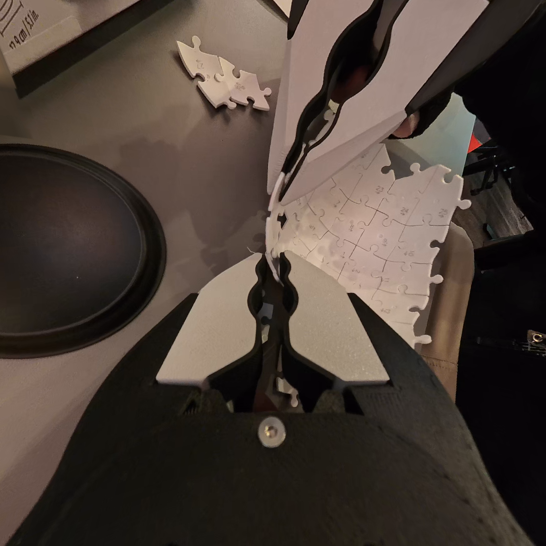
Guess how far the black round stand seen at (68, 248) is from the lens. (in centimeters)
I'd estimate 9.4 cm.

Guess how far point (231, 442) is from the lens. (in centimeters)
I'd estimate 4.7 cm.

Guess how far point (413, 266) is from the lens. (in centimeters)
I'd estimate 15.4 cm.

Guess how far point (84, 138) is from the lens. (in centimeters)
I'd estimate 11.1 cm.

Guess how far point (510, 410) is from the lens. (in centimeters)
I'd estimate 20.4 cm.

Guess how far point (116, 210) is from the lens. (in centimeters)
I'd estimate 10.4 cm.

